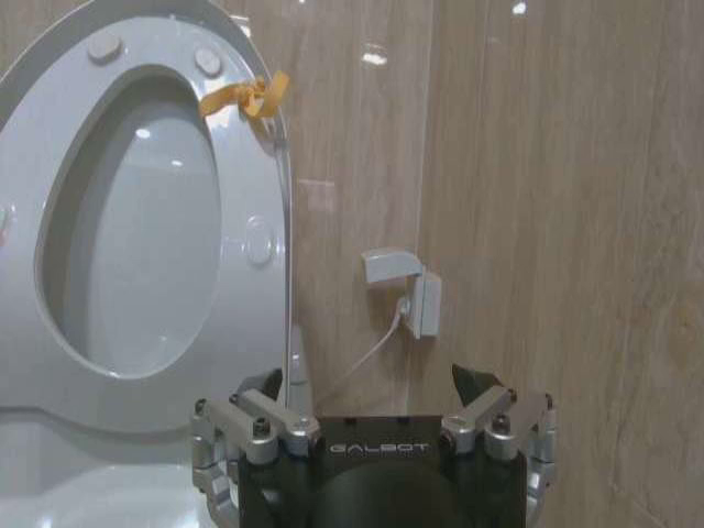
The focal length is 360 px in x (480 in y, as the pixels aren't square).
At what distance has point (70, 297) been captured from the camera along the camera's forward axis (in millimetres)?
427

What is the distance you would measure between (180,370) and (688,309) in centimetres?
47.8

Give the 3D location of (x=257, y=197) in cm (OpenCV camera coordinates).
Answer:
(-12.1, -6.7, 44.6)

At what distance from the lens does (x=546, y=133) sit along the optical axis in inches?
18.89

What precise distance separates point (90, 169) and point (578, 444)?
2.106 ft

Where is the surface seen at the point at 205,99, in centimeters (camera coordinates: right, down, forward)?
(-19.4, -16.5, 46.1)

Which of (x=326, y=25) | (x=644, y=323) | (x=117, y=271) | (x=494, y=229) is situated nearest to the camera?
(x=644, y=323)

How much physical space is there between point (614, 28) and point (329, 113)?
52.3 cm

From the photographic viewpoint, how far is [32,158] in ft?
1.369

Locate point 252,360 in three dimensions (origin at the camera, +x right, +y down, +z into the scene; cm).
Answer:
(-11.9, 8.0, 41.4)

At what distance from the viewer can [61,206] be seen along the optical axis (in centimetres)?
42.0

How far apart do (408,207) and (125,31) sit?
55.2cm

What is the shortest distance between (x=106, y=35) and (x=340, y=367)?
590 mm

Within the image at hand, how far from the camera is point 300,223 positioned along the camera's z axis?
77.5 cm

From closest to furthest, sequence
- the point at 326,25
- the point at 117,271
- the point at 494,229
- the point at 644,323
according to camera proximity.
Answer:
the point at 644,323, the point at 117,271, the point at 494,229, the point at 326,25

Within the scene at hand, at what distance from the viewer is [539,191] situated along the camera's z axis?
0.487 m

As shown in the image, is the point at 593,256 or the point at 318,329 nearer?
the point at 593,256

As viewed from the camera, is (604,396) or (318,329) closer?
(604,396)

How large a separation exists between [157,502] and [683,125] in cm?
57.9

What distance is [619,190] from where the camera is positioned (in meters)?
0.364

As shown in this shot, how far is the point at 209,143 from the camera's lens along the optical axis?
499mm

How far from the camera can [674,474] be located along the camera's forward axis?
0.998 feet

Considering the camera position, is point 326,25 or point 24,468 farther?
point 326,25
